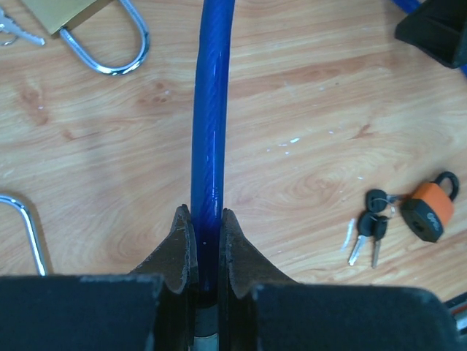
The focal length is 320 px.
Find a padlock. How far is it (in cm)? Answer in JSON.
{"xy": [427, 210], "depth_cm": 29.7}
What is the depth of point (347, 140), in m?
0.296
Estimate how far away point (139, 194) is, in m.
0.247
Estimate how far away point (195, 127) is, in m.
0.108
